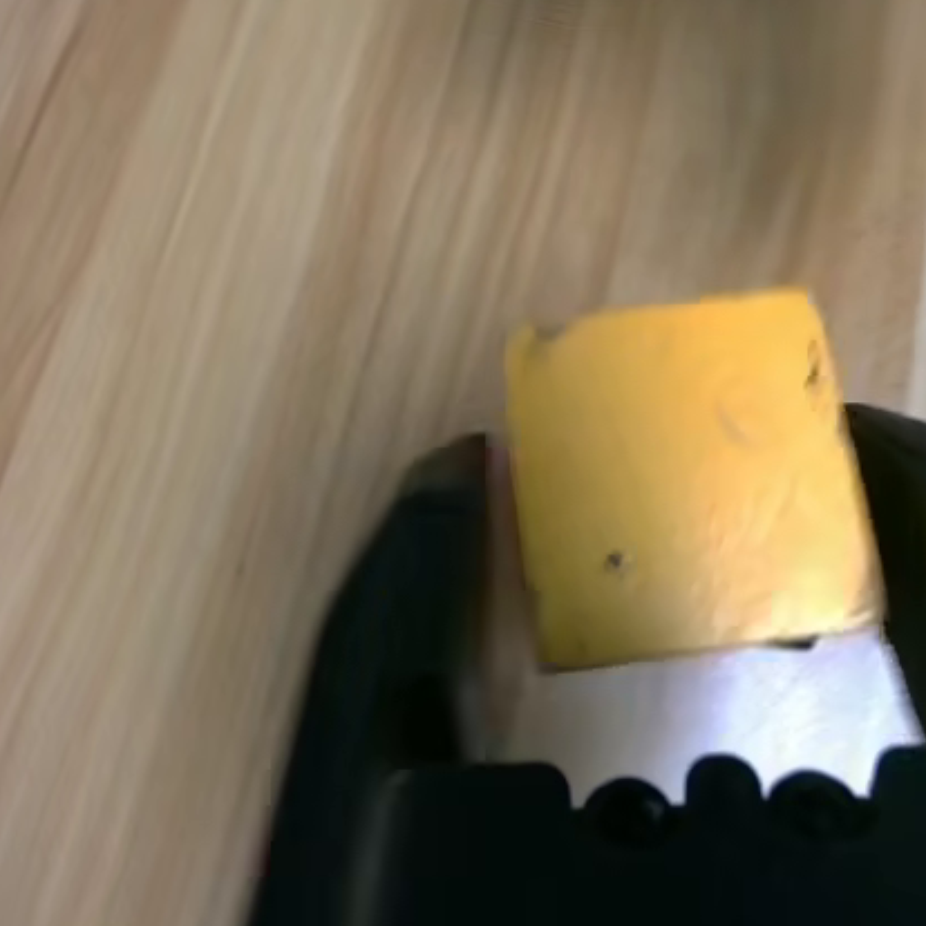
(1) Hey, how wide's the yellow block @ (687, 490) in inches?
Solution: 1.6 inches.
